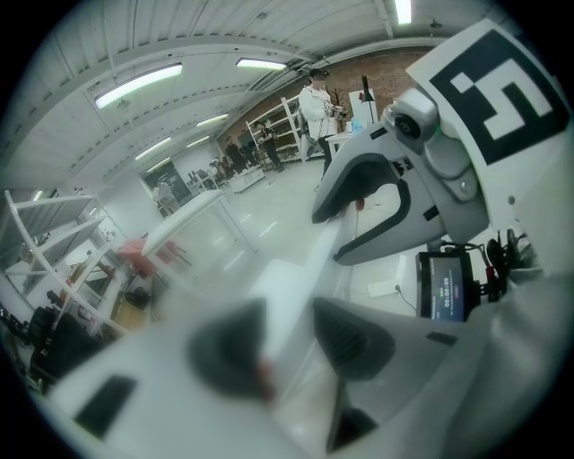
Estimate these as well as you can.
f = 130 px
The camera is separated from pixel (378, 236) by 0.09 m.
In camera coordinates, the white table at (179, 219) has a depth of 0.88 m.
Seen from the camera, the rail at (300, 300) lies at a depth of 0.11 m.
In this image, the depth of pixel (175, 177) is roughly 5.08 m.
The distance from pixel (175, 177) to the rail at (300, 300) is 7.74 m.
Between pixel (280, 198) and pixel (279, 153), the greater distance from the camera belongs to pixel (279, 153).
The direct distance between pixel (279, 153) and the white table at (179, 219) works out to 4.76 m.
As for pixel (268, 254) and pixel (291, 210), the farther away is pixel (291, 210).
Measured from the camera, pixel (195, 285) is 1.42 m away.
